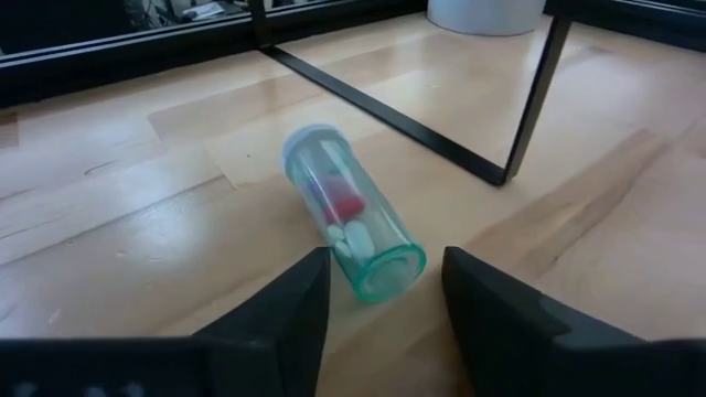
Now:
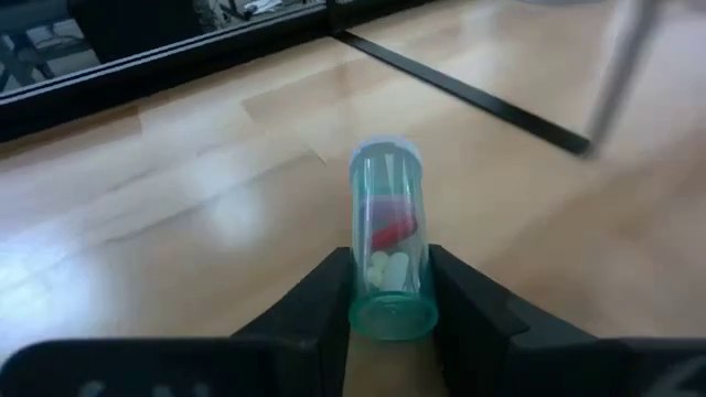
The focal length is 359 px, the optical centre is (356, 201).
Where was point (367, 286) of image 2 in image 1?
moved
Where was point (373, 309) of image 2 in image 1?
moved
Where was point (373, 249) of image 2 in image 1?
moved
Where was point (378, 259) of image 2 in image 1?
moved
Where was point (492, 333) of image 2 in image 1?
on the gripper
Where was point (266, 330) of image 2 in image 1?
on the gripper
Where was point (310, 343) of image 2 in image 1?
on the gripper
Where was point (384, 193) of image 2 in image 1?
moved
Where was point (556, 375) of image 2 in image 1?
on the gripper
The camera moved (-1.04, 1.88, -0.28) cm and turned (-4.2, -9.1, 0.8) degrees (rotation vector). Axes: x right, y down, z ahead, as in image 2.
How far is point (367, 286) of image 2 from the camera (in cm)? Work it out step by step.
Match in image 1: it moved, so can't triangulate
Depth ≈ 8.8 cm
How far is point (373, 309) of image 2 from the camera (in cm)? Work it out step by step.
Match in image 1: it moved, so can't triangulate
Depth ≈ 8.6 cm
